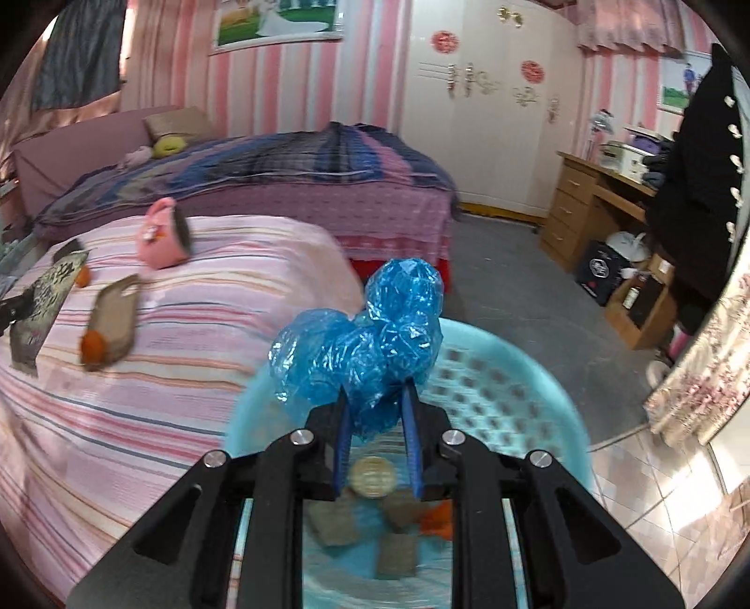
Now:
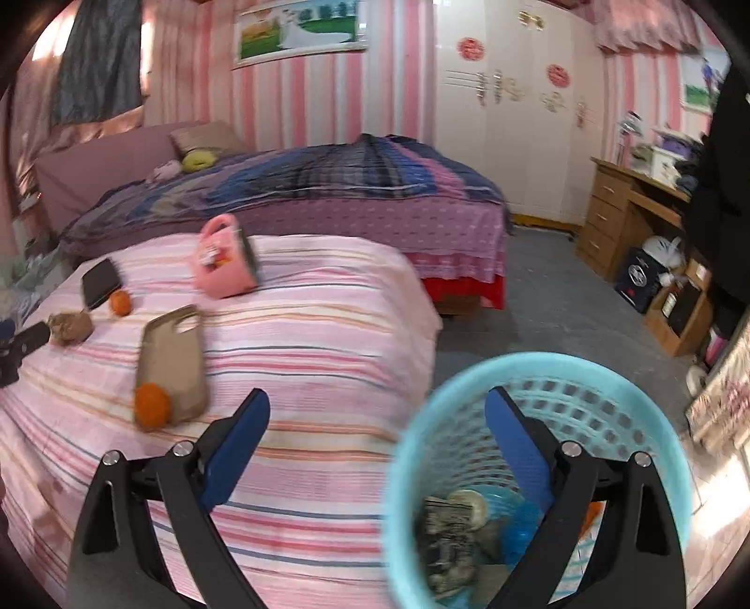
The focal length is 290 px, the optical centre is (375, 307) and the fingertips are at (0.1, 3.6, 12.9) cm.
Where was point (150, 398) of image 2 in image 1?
[91, 342]
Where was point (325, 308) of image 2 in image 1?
[233, 274]
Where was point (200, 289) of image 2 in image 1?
[143, 262]
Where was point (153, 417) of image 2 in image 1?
[92, 359]
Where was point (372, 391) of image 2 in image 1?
[249, 338]
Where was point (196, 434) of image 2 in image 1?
[121, 370]
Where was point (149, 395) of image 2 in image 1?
[91, 340]
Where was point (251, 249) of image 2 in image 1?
[187, 228]
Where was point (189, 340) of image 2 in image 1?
[127, 302]
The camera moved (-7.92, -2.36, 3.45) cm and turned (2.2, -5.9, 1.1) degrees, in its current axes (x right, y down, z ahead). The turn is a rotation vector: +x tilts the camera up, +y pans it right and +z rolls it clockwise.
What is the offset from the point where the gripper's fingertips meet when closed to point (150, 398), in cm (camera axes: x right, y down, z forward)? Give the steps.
Match in image 1: (91, 342)
Lens distortion: too large to triangulate
Depth ≈ 15.6 cm
Right of the camera ≈ -16.4 cm
Down from the camera ≈ 6.7 cm
Offset = (right, down, depth) - fingertips = (-16.4, 6.7, 15.6) - (0.1, 3.6, 12.9) = (-16.5, 3.1, 2.7) cm
Would the fingertips close on that exact spot? no
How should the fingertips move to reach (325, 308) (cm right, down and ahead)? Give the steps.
Match in image 1: (233, 274)
Lens distortion: too large to triangulate
Depth ≈ 27.2 cm
Right of the camera = (x - centre x) × depth / focal length = (325 - 375) × 27.2 / 290 = -4.7 cm
Down from the camera = (y - centre y) × depth / focal length = (308 - 307) × 27.2 / 290 = 0.1 cm
Offset = (right, down, depth) - fingertips = (-4.7, 0.1, 27.2) - (0.1, 3.6, 12.9) = (-4.8, -3.5, 14.3) cm
Would the fingertips close on that exact spot? no
